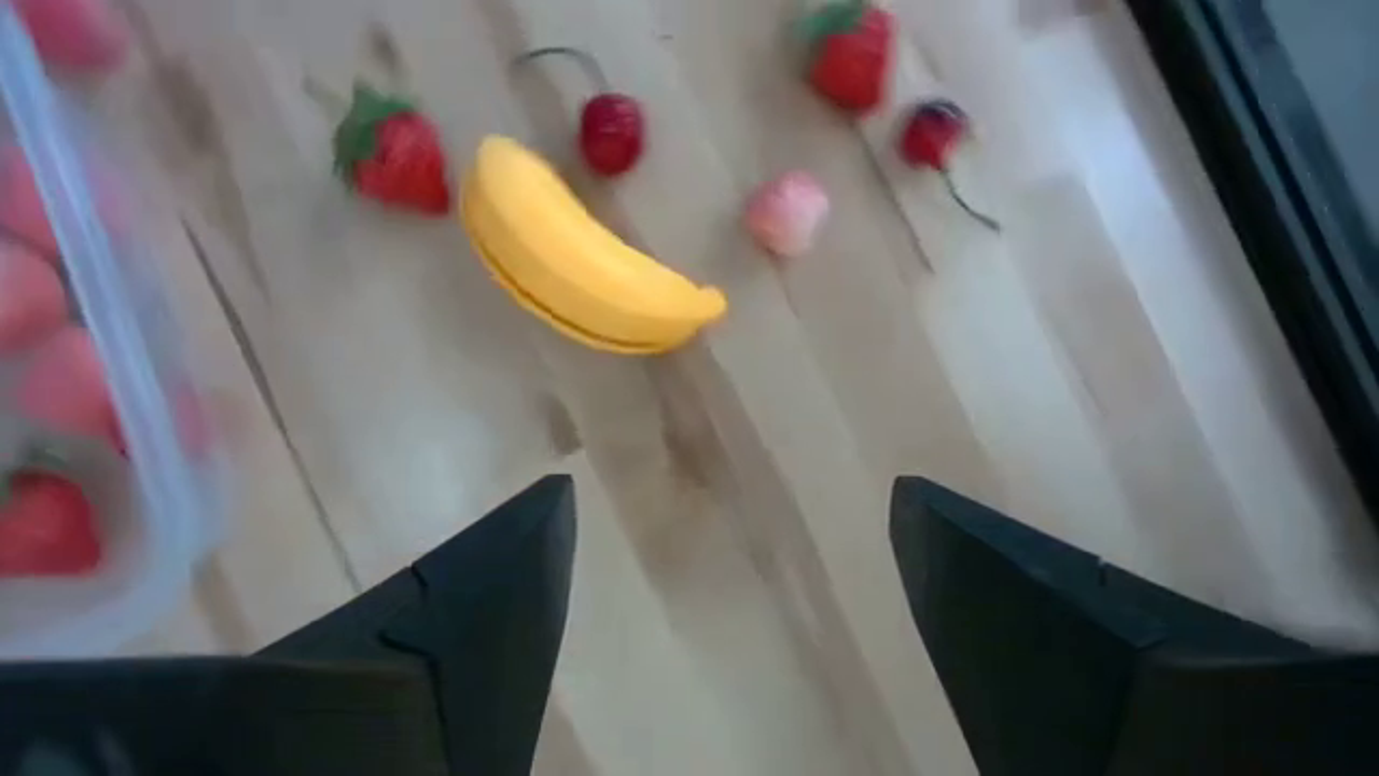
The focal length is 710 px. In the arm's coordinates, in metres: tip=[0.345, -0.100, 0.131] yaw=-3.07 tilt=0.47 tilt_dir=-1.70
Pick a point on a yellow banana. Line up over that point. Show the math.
Yellow banana: pixel (576, 272)
Going straight down, the gripper lands at: (677, 478)
Error right in the picture ~ -0.033 m
Error up in the picture ~ 0.065 m
Picture right, in the arm's axes = (cos(yaw), sin(yaw)) = (cos(-3.07), sin(-3.07)) = (-0.997, -0.072)
Picture up, in the arm's axes = (-sin(yaw), cos(yaw)) = (0.072, -0.997)
Move = error right * picture right + error up * picture up = -0.033 * (-0.997, -0.072) + 0.065 * (0.072, -0.997) = (0.038, -0.062) m
Target = tip + move = (0.345, -0.100) + (0.038, -0.062) = (0.383, -0.162) m
Distance to move = sqrt(0.038**2 + (-0.062)**2) = 0.073 m
Lined up before the move (within 0.02 m)? 0.073 >= 0.02, so no
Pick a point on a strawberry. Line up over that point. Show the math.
Strawberry: pixel (397, 158)
Going straight down, the gripper lands at: (677, 478)
Error right in the picture ~ -0.088 m
Error up in the picture ~ 0.098 m
Picture right, in the arm's axes = (cos(yaw), sin(yaw)) = (cos(-3.07), sin(-3.07)) = (-0.997, -0.072)
Picture up, in the arm's axes = (-sin(yaw), cos(yaw)) = (0.072, -0.997)
Move = error right * picture right + error up * picture up = -0.088 * (-0.997, -0.072) + 0.098 * (0.072, -0.997) = (0.095, -0.091) m
Target = tip + move = (0.345, -0.100) + (0.095, -0.091) = (0.440, -0.191) m
Distance to move = sqrt(0.095**2 + (-0.091)**2) = 0.132 m
Lined up before the move (within 0.02 m)? 0.132 >= 0.02, so no
